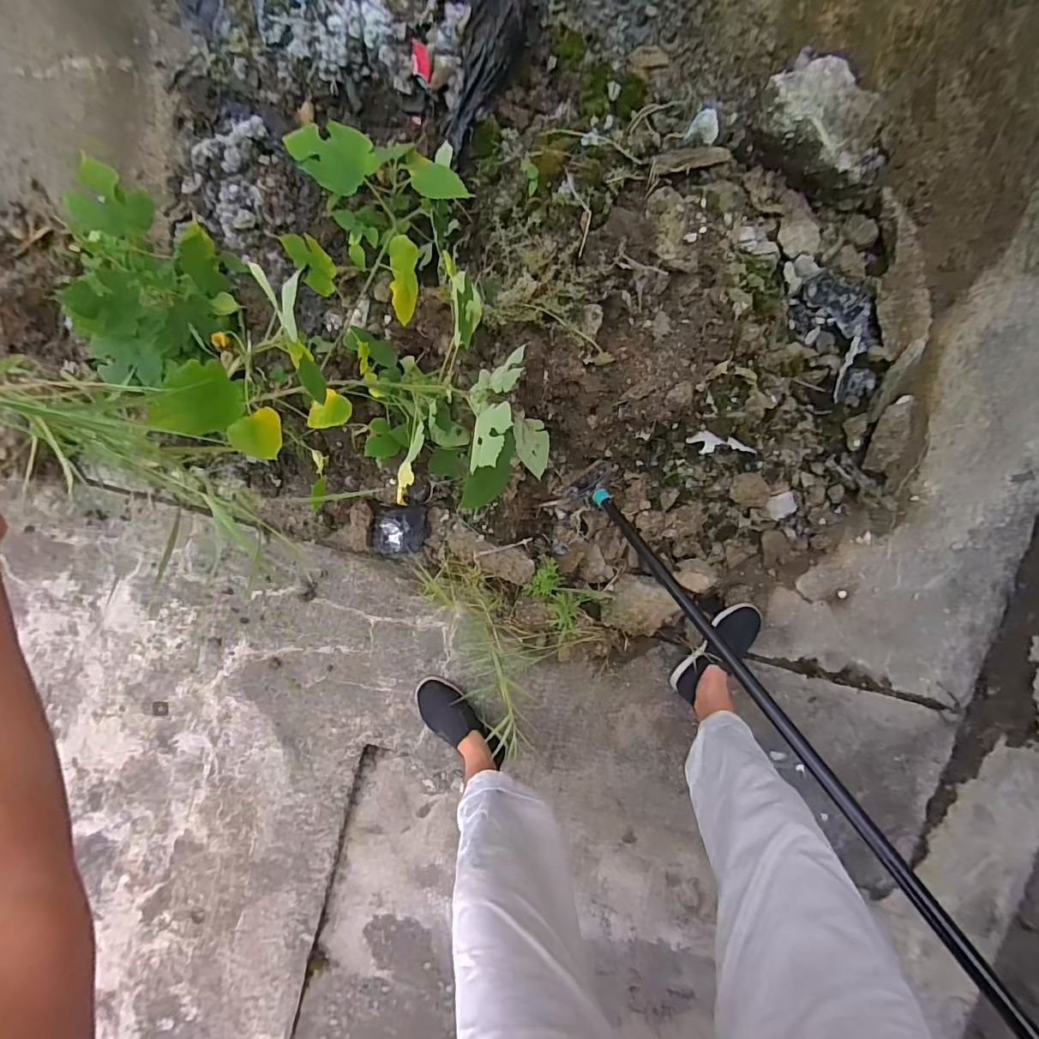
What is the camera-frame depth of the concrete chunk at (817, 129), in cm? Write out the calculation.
Edge pixels: (825, 54), (826, 202)
Physical span across the line of sight ≈ 26.1 cm
Span in the image = √((826 − 825)² + (202 − 54)²) = 148 px
Focal length ≈ 510 px
Depth = focal length × physical span ÷ span in the image = 510 × 26.1 ÷ 148 = 89.9 cm
